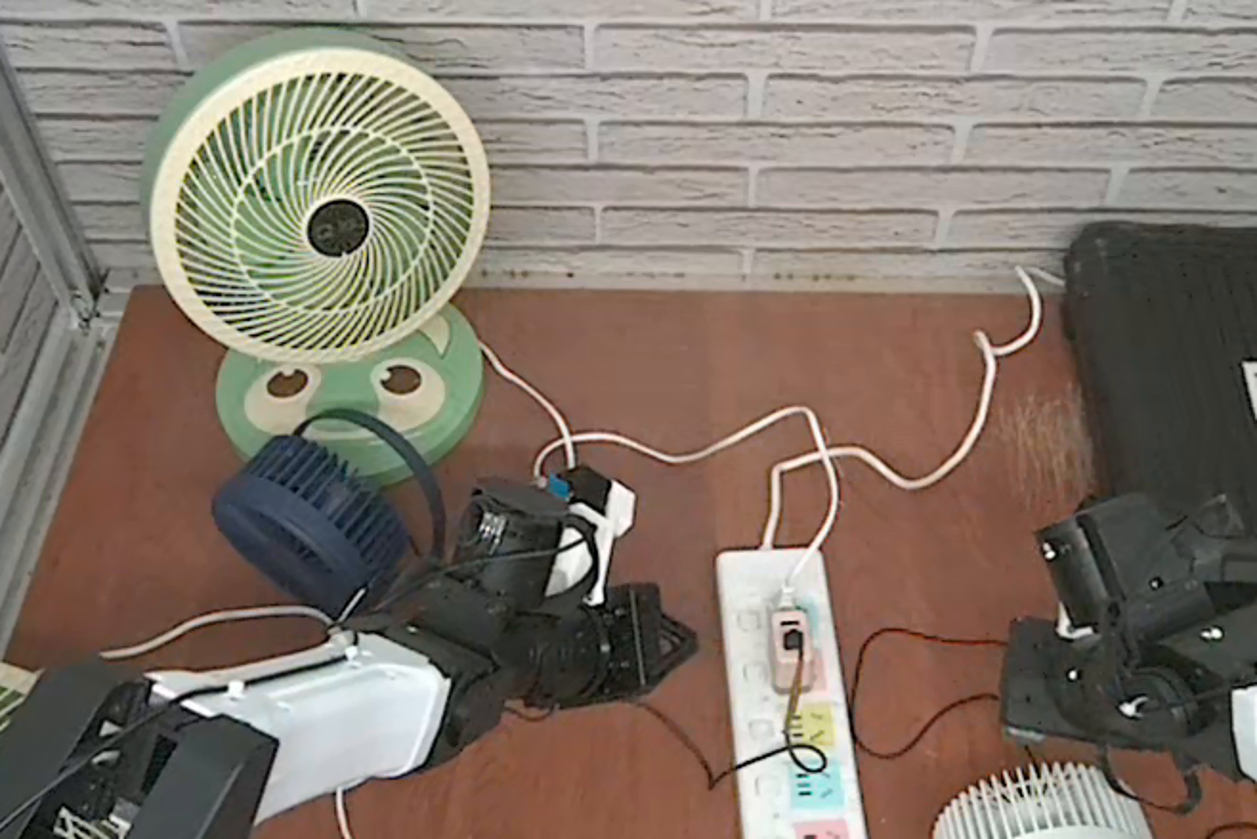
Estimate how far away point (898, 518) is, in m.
1.073
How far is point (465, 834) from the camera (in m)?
0.911
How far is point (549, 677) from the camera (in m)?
0.804
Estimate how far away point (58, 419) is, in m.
1.172
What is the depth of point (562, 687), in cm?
81.6
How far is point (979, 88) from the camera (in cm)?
111.0
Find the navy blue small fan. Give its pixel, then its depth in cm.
(304, 516), 92.4 cm
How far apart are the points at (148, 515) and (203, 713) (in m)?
0.603
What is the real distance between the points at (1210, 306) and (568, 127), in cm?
54.4
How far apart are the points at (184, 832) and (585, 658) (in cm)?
36.0
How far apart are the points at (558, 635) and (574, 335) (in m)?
0.443
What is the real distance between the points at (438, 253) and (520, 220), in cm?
22.3
